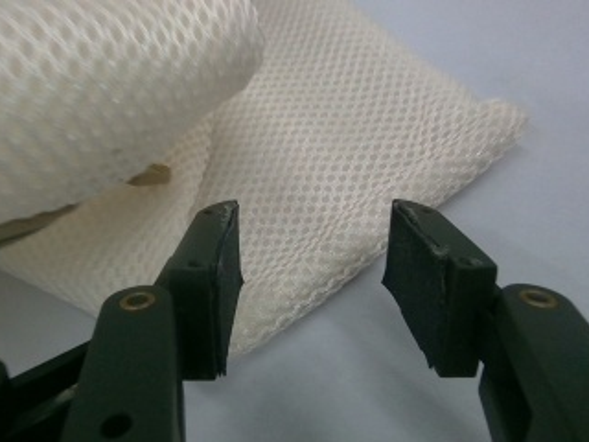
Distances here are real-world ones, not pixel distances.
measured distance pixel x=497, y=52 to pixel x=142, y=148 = 15.7 cm.
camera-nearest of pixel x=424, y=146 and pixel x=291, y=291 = Pixel x=291, y=291.
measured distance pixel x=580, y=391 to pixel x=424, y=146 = 12.5 cm.
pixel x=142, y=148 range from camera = 12.7 cm.
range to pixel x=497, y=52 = 17.8 cm.
